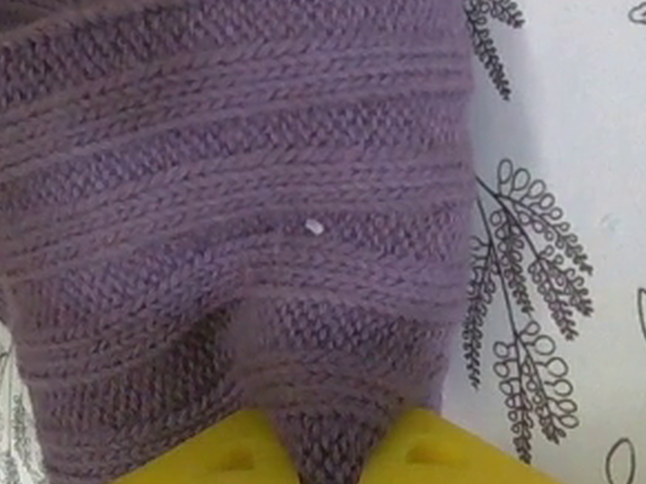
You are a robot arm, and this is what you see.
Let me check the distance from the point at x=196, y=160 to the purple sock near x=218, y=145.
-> 0.3 cm
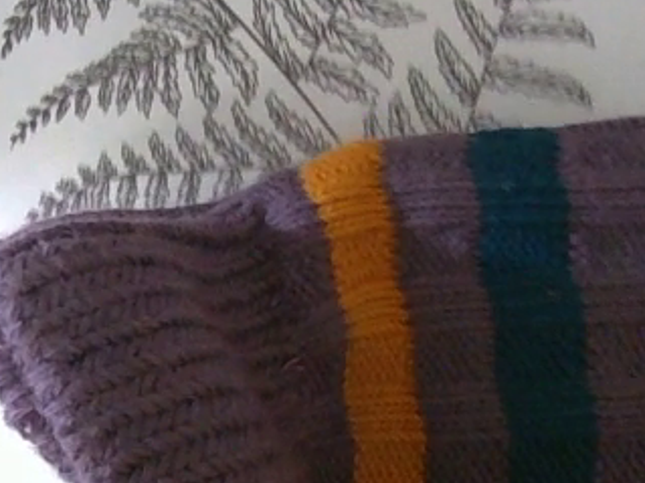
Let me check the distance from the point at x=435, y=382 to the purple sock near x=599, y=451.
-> 2.0 cm
